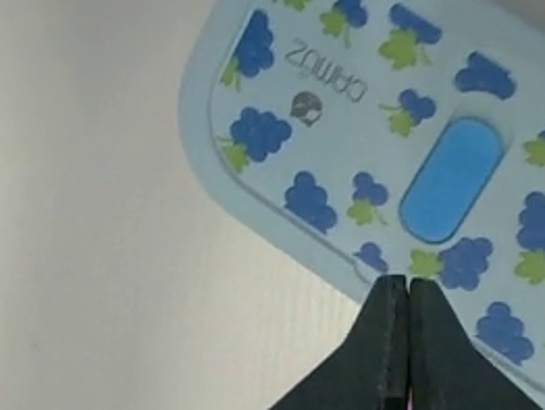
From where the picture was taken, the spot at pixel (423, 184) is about 24.0 centimetres away.
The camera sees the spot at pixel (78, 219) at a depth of 36.2 centimetres.
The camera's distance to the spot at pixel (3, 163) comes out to 37.4 centimetres.
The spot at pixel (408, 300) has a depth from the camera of 13.0 centimetres.
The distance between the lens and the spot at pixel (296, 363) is 33.0 centimetres.
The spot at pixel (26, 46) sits 35.6 centimetres from the camera.
